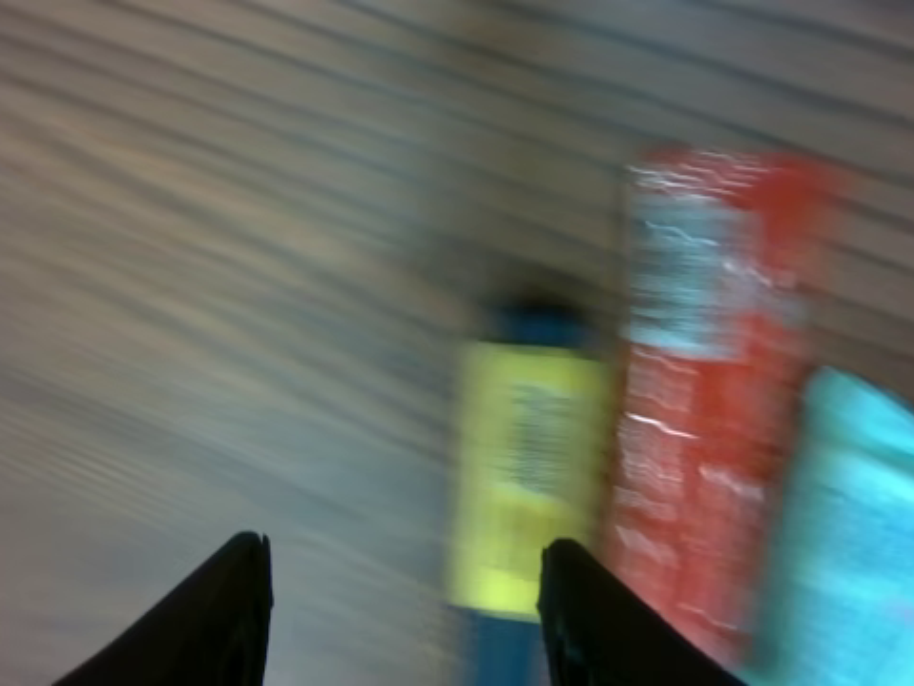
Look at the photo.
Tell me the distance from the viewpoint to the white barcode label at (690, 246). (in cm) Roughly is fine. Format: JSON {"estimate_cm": 14}
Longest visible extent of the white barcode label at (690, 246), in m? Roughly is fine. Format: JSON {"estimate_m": 0.04}
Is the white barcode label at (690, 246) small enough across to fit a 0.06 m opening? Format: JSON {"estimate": true}
